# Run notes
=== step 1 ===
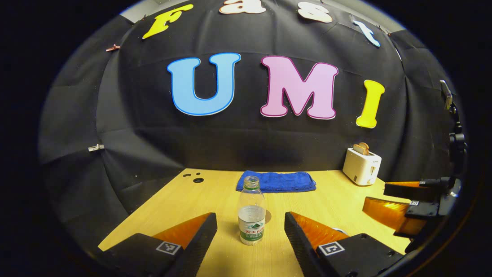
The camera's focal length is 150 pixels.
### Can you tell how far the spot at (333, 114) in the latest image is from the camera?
The camera is 571 mm from the spot at (333, 114) in the latest image.

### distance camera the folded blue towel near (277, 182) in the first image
Close to 569 mm.

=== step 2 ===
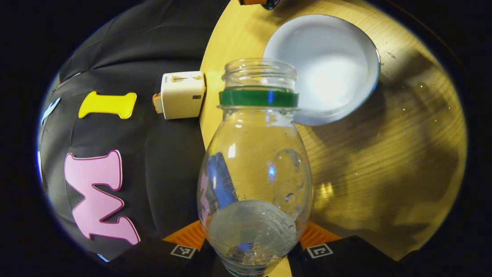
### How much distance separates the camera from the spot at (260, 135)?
Roughly 66 mm.

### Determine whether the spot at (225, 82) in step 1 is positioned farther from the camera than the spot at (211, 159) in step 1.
No.

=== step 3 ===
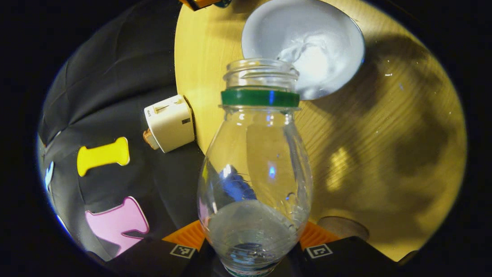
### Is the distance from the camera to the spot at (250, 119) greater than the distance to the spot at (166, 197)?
No.

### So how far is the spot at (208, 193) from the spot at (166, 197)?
I get 417 mm.

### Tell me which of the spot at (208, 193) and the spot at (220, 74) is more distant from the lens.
The spot at (220, 74) is the farther one.

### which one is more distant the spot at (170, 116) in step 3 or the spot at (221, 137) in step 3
I think the spot at (170, 116) in step 3.

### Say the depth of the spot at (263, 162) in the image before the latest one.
The camera is 64 mm from the spot at (263, 162) in the image before the latest one.

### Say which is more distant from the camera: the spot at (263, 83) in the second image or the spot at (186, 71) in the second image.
The spot at (186, 71) in the second image.

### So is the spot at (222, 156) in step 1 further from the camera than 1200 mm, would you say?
No.

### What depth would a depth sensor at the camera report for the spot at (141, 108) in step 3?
Looks like 454 mm.

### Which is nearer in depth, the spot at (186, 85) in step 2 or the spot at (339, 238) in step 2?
The nearer one is the spot at (339, 238) in step 2.

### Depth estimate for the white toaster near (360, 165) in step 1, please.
The white toaster near (360, 165) in step 1 sits about 496 mm away.

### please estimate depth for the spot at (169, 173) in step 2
Somewhere near 404 mm.

